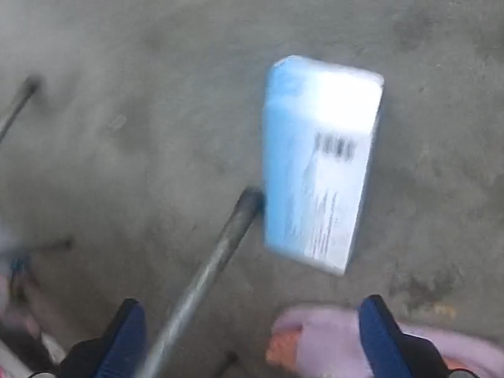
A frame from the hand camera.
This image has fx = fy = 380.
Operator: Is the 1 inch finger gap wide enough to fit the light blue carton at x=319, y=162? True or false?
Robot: False.
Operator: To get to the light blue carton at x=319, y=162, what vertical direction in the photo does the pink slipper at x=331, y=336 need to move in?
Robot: Up.
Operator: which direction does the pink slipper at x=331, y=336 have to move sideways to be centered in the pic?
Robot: Left.
